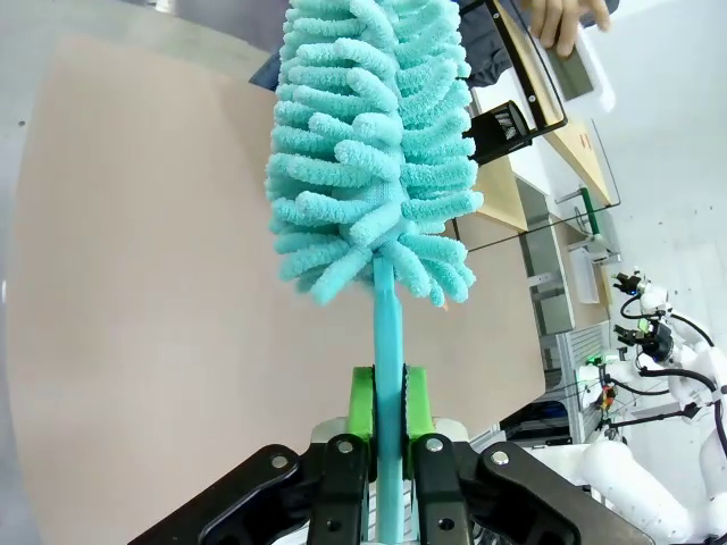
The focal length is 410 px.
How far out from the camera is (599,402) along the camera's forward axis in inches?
80.69

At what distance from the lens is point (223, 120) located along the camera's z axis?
1.635 feet

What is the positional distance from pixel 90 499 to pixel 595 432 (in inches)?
97.49

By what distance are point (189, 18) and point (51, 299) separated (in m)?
1.83

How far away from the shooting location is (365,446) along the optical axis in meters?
0.10

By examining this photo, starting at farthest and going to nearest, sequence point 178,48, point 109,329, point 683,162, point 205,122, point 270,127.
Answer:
point 683,162 > point 178,48 > point 270,127 > point 205,122 > point 109,329

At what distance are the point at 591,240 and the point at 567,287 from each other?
387mm

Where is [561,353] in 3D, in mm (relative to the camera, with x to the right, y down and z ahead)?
(1009, 385, 1920)

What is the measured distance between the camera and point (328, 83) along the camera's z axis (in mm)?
117

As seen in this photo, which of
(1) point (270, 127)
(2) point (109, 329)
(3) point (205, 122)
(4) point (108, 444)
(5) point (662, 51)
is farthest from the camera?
(5) point (662, 51)

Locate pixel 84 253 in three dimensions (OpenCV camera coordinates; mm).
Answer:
(-275, -24, 340)

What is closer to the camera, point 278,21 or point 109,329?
point 109,329

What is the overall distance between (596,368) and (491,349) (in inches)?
56.85

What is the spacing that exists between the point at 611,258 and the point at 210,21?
2.92 m

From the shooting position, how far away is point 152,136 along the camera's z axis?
0.42m

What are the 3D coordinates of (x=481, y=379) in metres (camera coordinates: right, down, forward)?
(0.245, 0.212, 0.823)

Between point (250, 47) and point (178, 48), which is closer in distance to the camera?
point (178, 48)

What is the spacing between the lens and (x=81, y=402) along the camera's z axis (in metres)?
0.31

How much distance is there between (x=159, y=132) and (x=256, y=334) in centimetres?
26.9

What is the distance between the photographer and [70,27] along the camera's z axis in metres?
1.10

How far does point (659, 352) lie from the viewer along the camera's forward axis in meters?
0.86

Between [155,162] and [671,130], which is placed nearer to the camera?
[155,162]

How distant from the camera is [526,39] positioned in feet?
1.34
